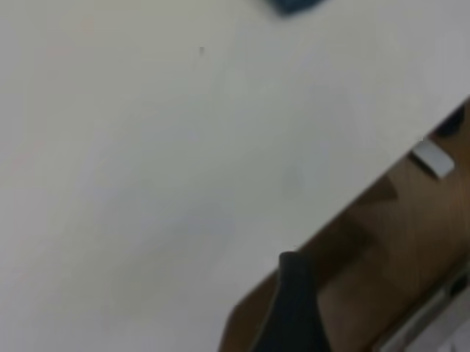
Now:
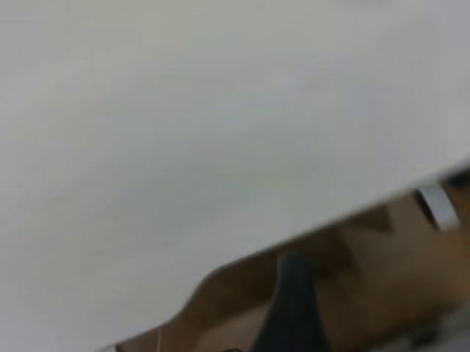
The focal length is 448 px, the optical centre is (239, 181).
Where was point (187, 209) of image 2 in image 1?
[181, 252]
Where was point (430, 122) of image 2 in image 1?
[375, 99]
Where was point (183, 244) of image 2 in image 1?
[187, 286]
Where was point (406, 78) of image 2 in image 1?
[341, 67]
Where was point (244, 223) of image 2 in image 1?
[236, 248]
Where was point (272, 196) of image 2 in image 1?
[254, 215]
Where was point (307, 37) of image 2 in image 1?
[240, 58]
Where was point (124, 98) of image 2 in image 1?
[91, 168]
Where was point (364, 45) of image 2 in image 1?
[294, 48]
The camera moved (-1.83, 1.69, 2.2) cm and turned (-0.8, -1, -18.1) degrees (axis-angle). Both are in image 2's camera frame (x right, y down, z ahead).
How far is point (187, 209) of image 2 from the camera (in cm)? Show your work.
Same point in image 1: (181, 252)
Lens distortion: small
Without the rotation = (181, 252) rotated by (0.8, 1, 18.1) degrees = (171, 225)
Disparity in x = 171 − 187 = -16 px
Pixels from centre = 171 − 239 = -68 px
Depth = (focal length × move right − pixels from centre × move ahead) / disparity = (448 × (-1.83) − (-68) × 2.2) / (-16) = (-819.84 − (-149.6)) / (-16) = -670.24 / (-16) = 41.9 cm
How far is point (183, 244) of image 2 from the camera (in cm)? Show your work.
Same point in image 1: (187, 286)
Lens distortion: small
Without the rotation = (187, 286) rotated by (0.8, 1, 18.1) degrees = (166, 259)
Disparity in x = 166 − 183 = -17 px
Pixels from centre = 166 − 239 = -73 px
Depth = (focal length × move right − pixels from centre × move ahead) / disparity = (448 × (-1.83) − (-73) × 2.2) / (-17) = (-819.84 − (-160.6)) / (-17) = -659.24 / (-17) = 38.8 cm
